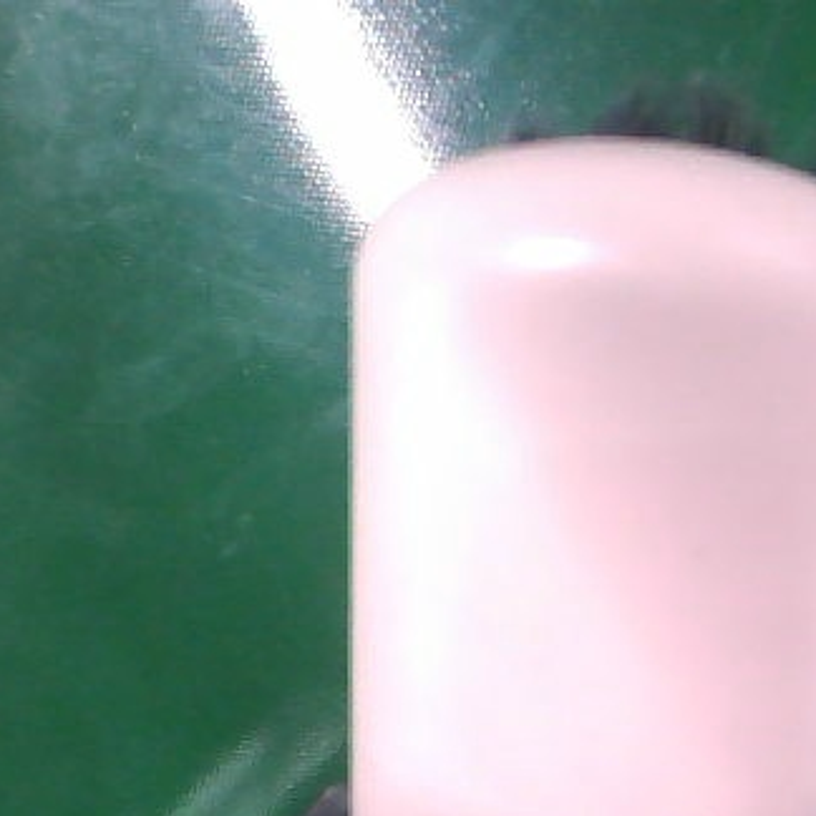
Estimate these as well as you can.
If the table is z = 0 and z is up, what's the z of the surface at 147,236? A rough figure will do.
Roughly 0 cm
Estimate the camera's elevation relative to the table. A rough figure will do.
Roughly 21 cm
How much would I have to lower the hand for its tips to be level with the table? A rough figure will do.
Roughly 11 cm
